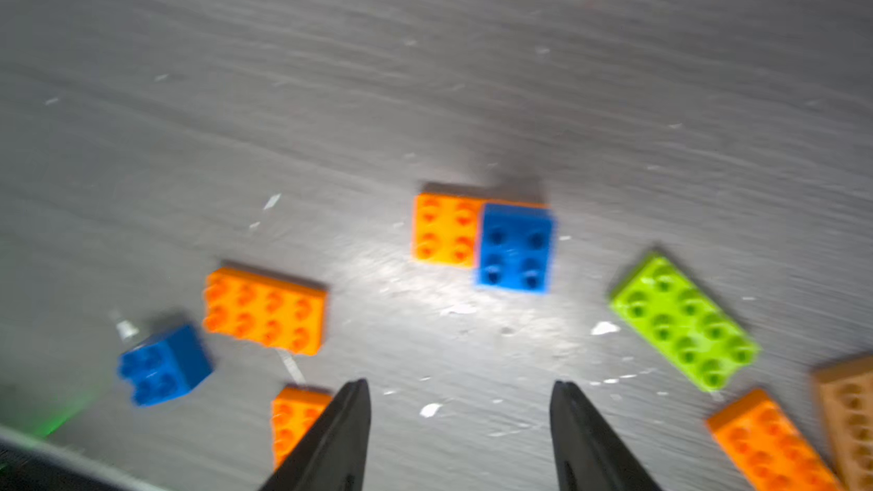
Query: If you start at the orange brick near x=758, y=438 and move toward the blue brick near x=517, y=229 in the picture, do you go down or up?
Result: up
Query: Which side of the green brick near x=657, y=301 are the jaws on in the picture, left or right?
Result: left
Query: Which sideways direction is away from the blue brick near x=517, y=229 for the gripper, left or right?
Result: left
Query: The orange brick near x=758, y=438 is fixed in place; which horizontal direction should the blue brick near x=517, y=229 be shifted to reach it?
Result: right
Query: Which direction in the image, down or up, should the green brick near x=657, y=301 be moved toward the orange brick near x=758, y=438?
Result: down
